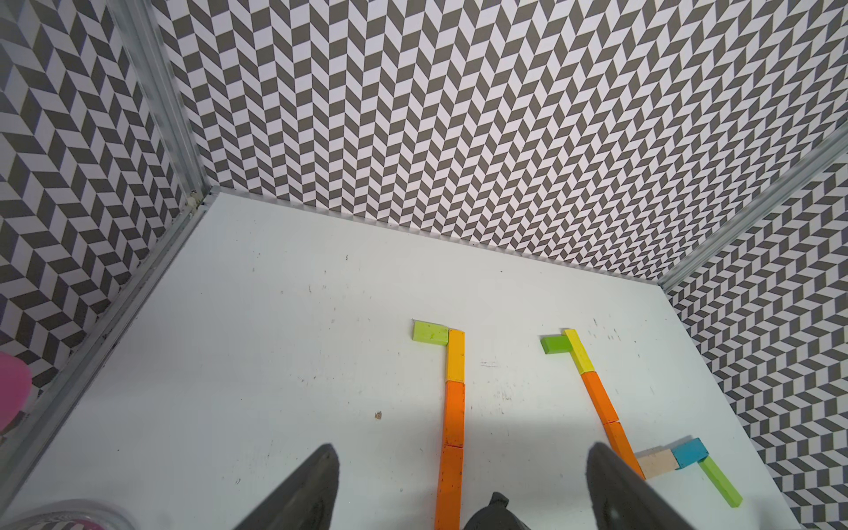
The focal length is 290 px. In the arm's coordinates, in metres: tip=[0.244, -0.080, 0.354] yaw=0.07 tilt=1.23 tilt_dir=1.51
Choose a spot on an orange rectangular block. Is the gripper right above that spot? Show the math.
Orange rectangular block: pixel (448, 497)
Where the gripper would land: below the picture
Error right in the picture ≈ 0.115 m
Error up in the picture ≈ 0.035 m
Picture right, in the arm's axes = (cos(yaw), sin(yaw)) = (cos(0.07), sin(0.07)) = (0.998, 0.070)
Picture up, in the arm's axes = (-sin(yaw), cos(yaw)) = (-0.070, 0.998)
Move = error right × picture right + error up × picture up = 0.115 × (0.998, 0.070) + 0.035 × (-0.070, 0.998) = (0.112, 0.043) m
New position = tip + move = (0.244, -0.080) + (0.112, 0.043) = (0.356, -0.037) m
Length of the move = √(0.112² + 0.043²) = 0.120 m
Lined up (within 0.02 m)? 0.120 ≥ 0.02, so no
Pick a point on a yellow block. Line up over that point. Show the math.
Yellow block: pixel (455, 335)
Where the gripper would land: below the picture
Error right in the picture ≈ 0.126 m
Error up in the picture ≈ 0.256 m
Picture right, in the arm's axes = (cos(yaw), sin(yaw)) = (cos(0.07), sin(0.07)) = (0.998, 0.070)
Picture up, in the arm's axes = (-sin(yaw), cos(yaw)) = (-0.070, 0.998)
Move = error right × picture right + error up × picture up = 0.126 × (0.998, 0.070) + 0.256 × (-0.070, 0.998) = (0.108, 0.264) m
New position = tip + move = (0.244, -0.080) + (0.108, 0.264) = (0.352, 0.184) m
Length of the move = √(0.108² + 0.264²) = 0.285 m
Lined up before moving (within 0.02 m)? 0.285 ≥ 0.02, so no
